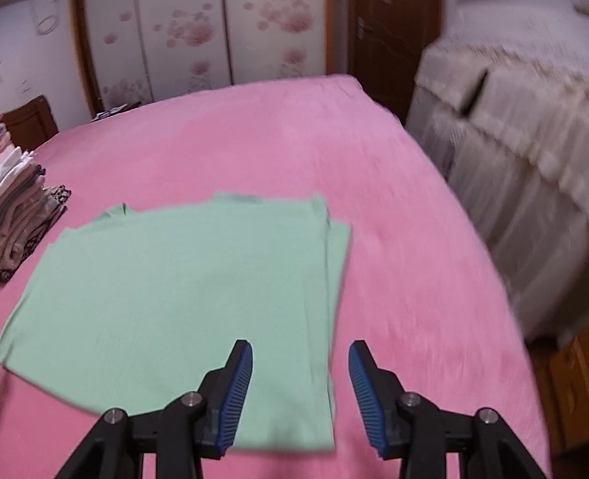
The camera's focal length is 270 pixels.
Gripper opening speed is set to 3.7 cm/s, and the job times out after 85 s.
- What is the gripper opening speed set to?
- 3.7 cm/s
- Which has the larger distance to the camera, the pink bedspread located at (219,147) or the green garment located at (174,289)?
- The pink bedspread.
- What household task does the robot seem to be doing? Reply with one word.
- Folding
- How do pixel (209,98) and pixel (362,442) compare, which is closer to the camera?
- Pixel (362,442).
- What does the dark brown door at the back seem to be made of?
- Probably wood
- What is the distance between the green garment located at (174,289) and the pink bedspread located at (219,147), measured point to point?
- About 375 mm.
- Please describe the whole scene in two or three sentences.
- A light green piece of clothing is spread out on a large pink surface, with two dark gripper jaws reaching in from the bottom of the view. A stack of folded fabric sits at the left edge. Behind are pale panels with a flower pattern and a dark brown door, and whitish gathered fabric hangs on the right.
